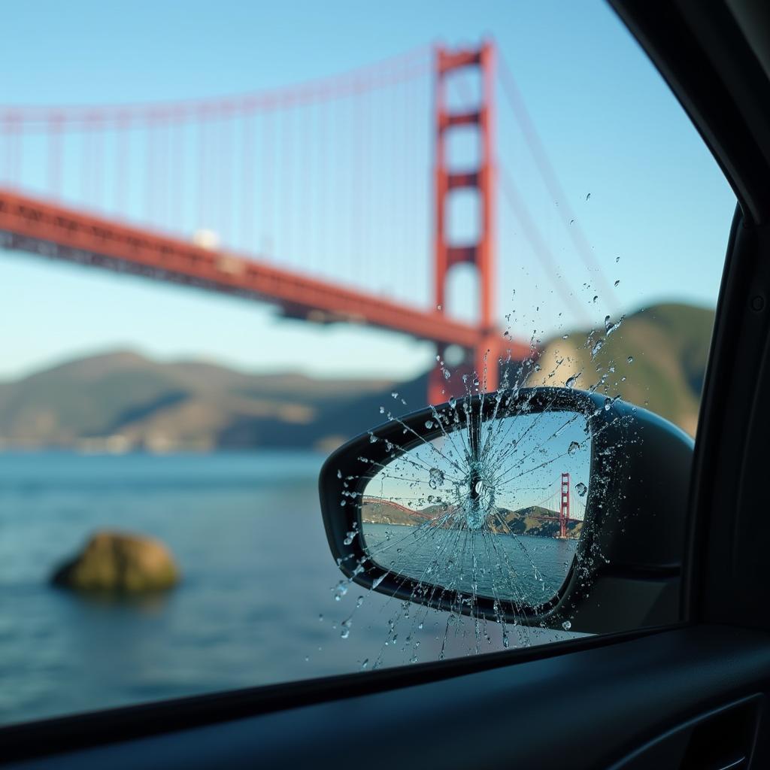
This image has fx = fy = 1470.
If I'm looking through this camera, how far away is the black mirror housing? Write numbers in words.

thirty-seven inches

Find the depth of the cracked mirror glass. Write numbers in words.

thirty-eight inches

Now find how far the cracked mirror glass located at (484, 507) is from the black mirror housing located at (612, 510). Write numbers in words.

three inches

